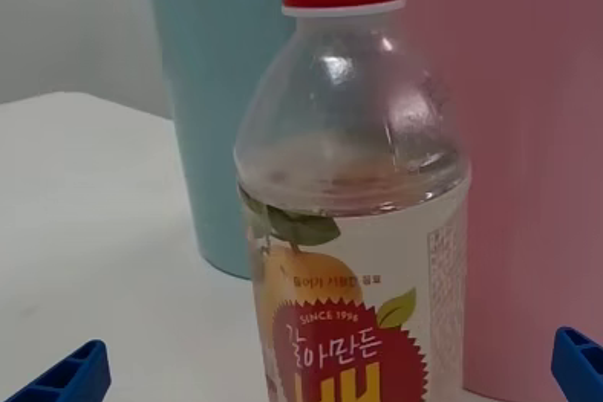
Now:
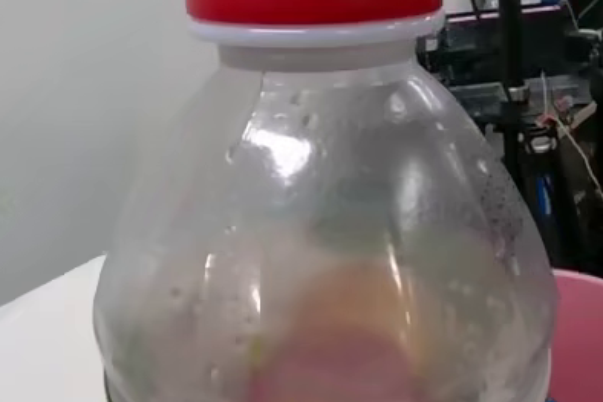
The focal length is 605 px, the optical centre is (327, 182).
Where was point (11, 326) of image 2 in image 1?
out of view
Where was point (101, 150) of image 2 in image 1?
[63, 38]
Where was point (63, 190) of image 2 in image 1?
[17, 73]
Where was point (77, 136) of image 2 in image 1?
[37, 17]
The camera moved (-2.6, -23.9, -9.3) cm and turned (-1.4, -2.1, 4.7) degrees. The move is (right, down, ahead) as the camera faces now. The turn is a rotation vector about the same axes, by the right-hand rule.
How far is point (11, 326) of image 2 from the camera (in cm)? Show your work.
Match in image 1: out of view, so can't triangulate
Estimated depth ≈ 84.0 cm
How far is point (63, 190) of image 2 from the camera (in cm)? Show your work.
Match in image 1: (17, 73)
Lens distortion: small
With the camera's turn undone = (17, 73) rotated by (1.4, 2.1, -4.7) degrees = (35, 84)
Shift in y = 84 - 190 = -106 px
Pixels from centre = 84 - 182 = -98 px
Depth = (focal length × move down - pixels from centre × move ahead) / shift = (605 × (-23.9) - (-98) × (-9.3)) / (-106) = (-14459.5 - 911.4) / (-106) = -15370.9 / (-106) = 145.0 cm
